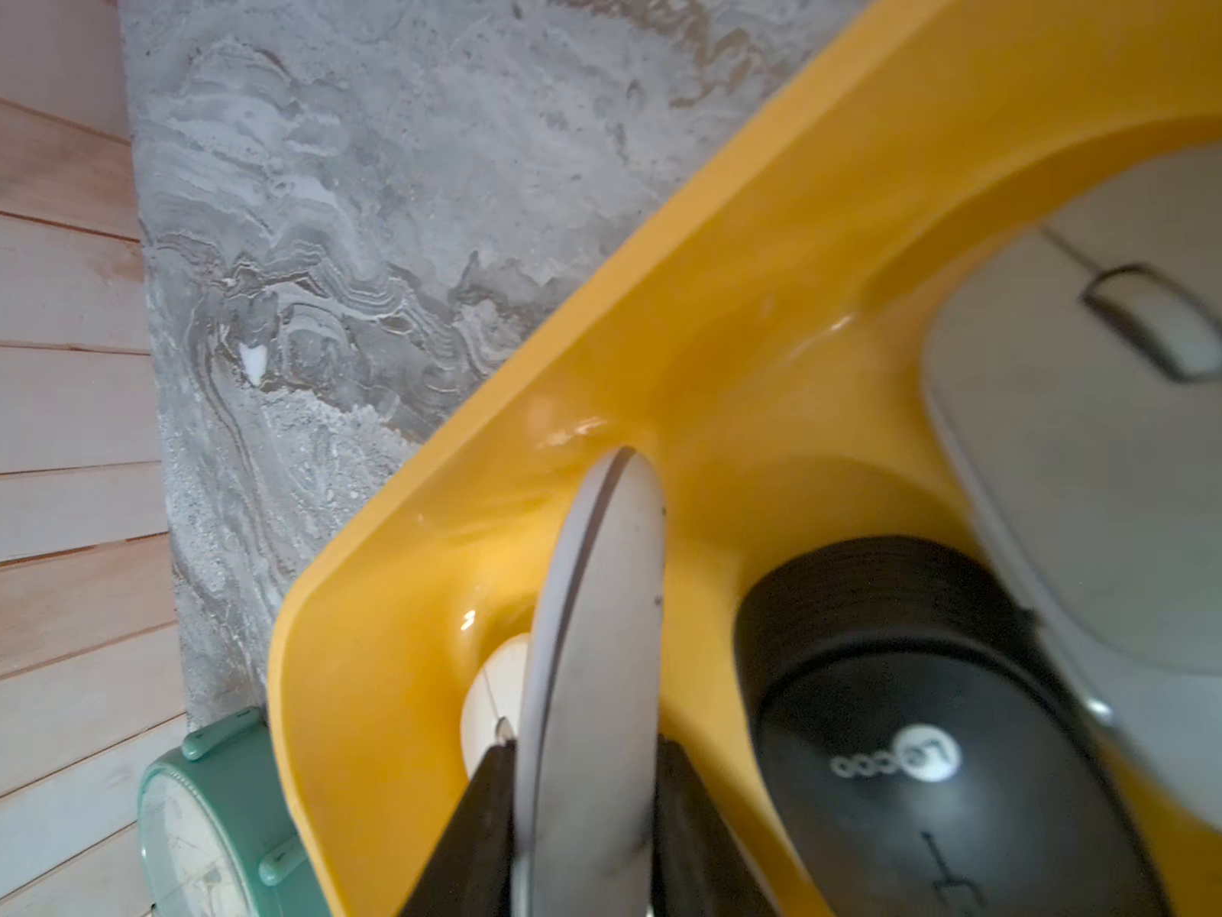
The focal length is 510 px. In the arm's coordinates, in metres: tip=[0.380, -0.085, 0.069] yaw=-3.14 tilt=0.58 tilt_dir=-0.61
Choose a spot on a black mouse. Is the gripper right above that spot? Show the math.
Black mouse: at (943, 794)
Where the gripper would land: (673, 637)
Error right in the picture ~ 0.058 m
Error up in the picture ~ 0.000 m
Picture right, in the arm's axes = (cos(yaw), sin(yaw)) = (cos(-3.14), sin(-3.14)) = (-1.000, -0.002)
Picture up, in the arm's axes = (-sin(yaw), cos(yaw)) = (0.002, -1.000)
Move = error right * picture right + error up * picture up = 0.058 * (-1.000, -0.002) + 0.000 * (0.002, -1.000) = (-0.058, 0.000) m
New position = tip + move = (0.380, -0.085) + (-0.058, 0.000) = (0.322, -0.085) m
Distance to move = sqrt((-0.058)**2 + 0.000**2) = 0.058 m
Lined up (within 0.02 m)? 0.058 >= 0.02, so no
